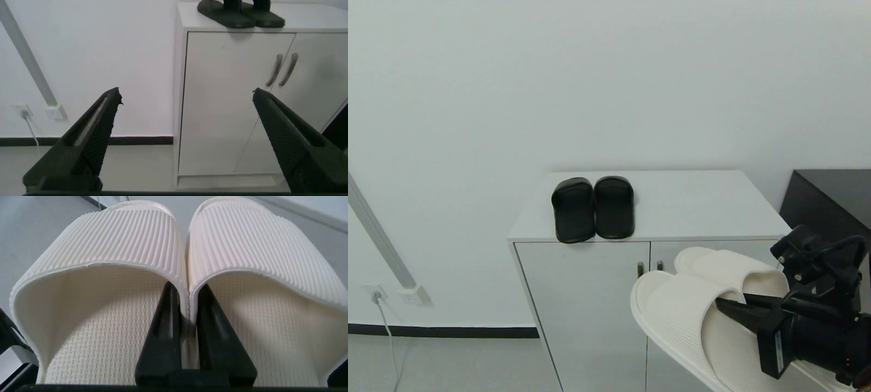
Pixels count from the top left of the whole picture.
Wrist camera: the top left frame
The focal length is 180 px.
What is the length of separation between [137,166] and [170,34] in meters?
0.670

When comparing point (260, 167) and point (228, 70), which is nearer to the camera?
point (228, 70)

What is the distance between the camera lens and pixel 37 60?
26.96 inches

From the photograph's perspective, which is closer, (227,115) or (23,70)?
(227,115)

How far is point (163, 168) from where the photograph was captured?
3.019 ft

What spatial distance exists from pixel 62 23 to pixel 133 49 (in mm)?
251

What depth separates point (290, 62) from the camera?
0.436 meters

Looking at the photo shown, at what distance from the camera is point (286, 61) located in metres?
0.433

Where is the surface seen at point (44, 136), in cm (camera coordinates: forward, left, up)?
(94.5, 69.5, -19.6)

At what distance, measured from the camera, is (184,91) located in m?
0.467

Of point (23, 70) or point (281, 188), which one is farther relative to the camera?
point (281, 188)

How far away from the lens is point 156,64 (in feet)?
2.362

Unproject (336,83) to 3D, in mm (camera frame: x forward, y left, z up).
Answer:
(487, -460, 48)

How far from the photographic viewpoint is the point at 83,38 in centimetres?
64.4

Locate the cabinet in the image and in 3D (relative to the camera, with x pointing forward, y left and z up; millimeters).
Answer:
(234, 109), at (523, -182, -25)

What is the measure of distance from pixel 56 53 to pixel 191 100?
561 mm

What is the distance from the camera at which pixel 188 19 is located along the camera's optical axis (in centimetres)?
39.3

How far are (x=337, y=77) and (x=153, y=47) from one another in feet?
1.908
